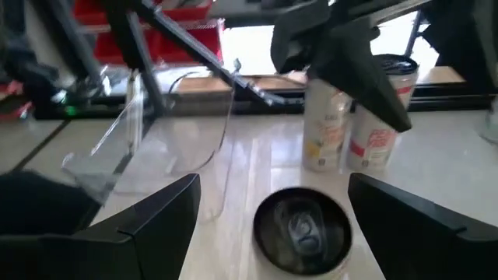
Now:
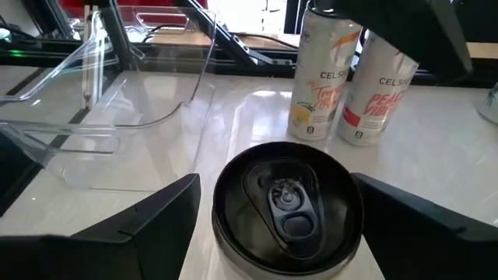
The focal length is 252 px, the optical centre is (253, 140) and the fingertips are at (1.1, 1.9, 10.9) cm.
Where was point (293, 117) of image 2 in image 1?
[306, 151]
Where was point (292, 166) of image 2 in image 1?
[304, 203]
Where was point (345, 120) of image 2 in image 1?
[352, 151]
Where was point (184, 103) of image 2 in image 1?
[215, 152]
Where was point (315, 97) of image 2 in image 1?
[323, 135]
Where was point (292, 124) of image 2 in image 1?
[306, 157]
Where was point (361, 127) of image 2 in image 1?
[366, 157]
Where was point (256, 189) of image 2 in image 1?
[280, 221]
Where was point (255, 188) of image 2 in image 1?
[279, 220]
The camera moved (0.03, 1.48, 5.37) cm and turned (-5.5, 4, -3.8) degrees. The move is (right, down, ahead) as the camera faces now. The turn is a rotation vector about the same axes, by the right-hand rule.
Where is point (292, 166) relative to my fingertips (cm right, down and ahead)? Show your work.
Match in image 1: (304, 203)
Lens distortion: small
With the camera's turn undone = (304, 203) rotated by (5.5, -4, 3.8) degrees = (282, 180)
Parallax in y = 180 - 166 = 14 px
Pixels from centre = 180 - 140 = 40 px
Depth = (focal length × move down - pixels from centre × move ahead) / parallax = (252 × 1.48 - 40 × 5.37) / 14 = (372.96 - 214.8) / 14 = 158.16 / 14 = 11.3 cm
Right of the camera = (x - centre x) × depth / focal length = (292 - 253) × 11.3 / 252 = 1.7 cm
Down from the camera = (y - centre y) × depth / focal length = (166 - 140) × 11.3 / 252 = 1.2 cm
Offset = (right, down, depth) - fingertips = (1.7, 1.2, 11.3) - (1.1, 1.9, 10.9) = (0.6, -0.7, 0.4) cm
Is that point where the fingertips would close? maybe
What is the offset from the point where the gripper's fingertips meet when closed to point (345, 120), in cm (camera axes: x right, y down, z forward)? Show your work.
Match in image 1: (352, 151)
Lens distortion: small
With the camera's turn undone = (352, 151) rotated by (5.5, -4, 3.8) degrees = (332, 133)
Parallax in x = 332 - 345 = -13 px
Pixels from centre = 332 - 253 = 79 px
Depth = (focal length × move right - pixels from centre × move ahead) / parallax = (252 × 0.03 - 79 × 5.37) / (-13) = (7.56 - 424.23) / (-13) = -416.67 / (-13) = 32.1 cm
Right of the camera = (x - centre x) × depth / focal length = (345 - 253) × 32.1 / 252 = 11.7 cm
Down from the camera = (y - centre y) × depth / focal length = (120 - 140) × 32.1 / 252 = -2.5 cm
Offset = (right, down, depth) - fingertips = (11.7, -2.5, 32.1) - (1.1, 1.9, 10.9) = (10.6, -4.4, 21.2) cm
Is that point where the fingertips would close? no
